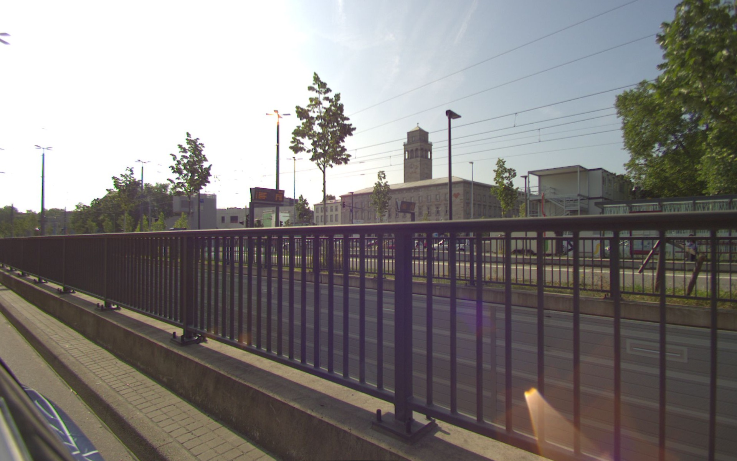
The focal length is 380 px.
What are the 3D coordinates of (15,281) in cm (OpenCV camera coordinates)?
(-849, 124, 935)

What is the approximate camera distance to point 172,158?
19.5 meters

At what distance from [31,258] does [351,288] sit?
7.71m

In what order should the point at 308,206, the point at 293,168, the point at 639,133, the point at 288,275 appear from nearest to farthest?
the point at 288,275 < the point at 308,206 < the point at 639,133 < the point at 293,168

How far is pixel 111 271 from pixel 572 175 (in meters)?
43.3

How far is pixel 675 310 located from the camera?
18.3ft

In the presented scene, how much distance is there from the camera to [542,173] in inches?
1584

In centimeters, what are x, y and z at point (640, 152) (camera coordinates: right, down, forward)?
(2875, -770, 3972)

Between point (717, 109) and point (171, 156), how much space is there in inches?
804

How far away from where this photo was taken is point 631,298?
6.10m

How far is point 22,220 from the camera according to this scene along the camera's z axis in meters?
72.8

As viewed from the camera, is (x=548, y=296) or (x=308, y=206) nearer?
(x=548, y=296)

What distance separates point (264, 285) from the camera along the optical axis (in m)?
12.3

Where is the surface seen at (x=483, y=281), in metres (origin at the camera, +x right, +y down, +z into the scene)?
(2.43, 1.01, 7.71)

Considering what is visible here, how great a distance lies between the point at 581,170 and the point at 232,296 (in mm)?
37629

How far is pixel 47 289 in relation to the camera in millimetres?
7335

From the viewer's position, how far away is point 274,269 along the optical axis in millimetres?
12452

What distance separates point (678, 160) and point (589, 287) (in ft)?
149

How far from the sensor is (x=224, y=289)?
551 inches

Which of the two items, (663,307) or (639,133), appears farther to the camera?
(639,133)

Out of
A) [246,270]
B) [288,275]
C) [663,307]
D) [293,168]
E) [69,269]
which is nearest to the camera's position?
[663,307]

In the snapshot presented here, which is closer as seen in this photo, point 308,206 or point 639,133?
point 308,206

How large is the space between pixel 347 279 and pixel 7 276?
9.27m
